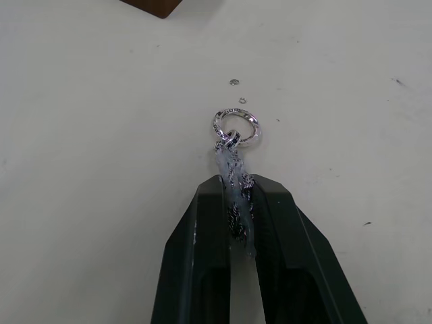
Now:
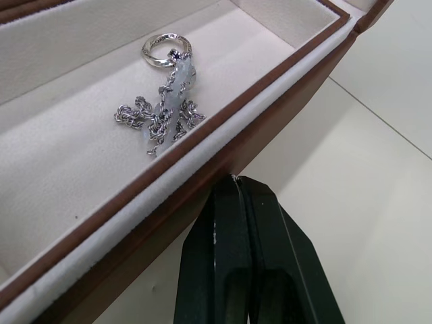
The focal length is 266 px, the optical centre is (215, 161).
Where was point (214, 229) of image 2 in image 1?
on the gripper
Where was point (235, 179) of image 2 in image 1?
on the gripper
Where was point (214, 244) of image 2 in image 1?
on the gripper
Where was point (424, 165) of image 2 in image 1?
out of view
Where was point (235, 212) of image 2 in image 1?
on the gripper
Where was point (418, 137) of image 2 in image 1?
out of view
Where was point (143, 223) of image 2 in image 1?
on the gripper
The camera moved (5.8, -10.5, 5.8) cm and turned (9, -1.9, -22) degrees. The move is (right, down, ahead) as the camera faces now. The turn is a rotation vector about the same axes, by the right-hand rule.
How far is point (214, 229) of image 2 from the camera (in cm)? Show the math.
In image 1: it moves with the camera, so can't triangulate
Estimated depth ≈ 6.3 cm
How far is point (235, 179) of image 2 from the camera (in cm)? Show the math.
In image 1: it moves with the camera, so can't triangulate
Estimated depth ≈ 8.0 cm
